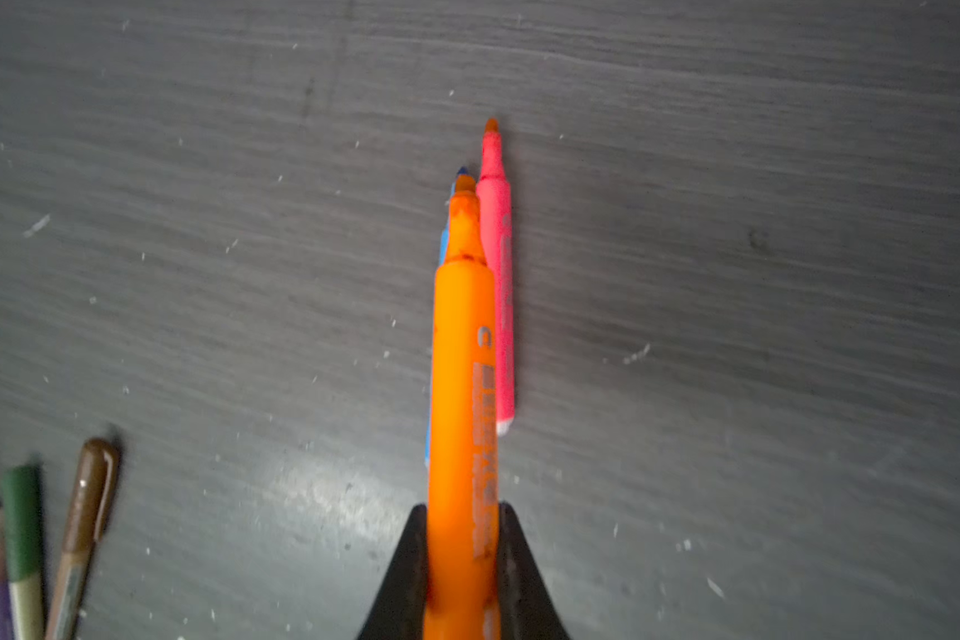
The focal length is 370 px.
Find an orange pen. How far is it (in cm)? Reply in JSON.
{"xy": [463, 474], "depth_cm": 7.7}
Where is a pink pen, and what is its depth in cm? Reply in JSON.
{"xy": [493, 188], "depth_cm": 15.6}
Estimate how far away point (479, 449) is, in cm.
7.9
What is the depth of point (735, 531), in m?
0.14
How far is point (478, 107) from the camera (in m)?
0.17
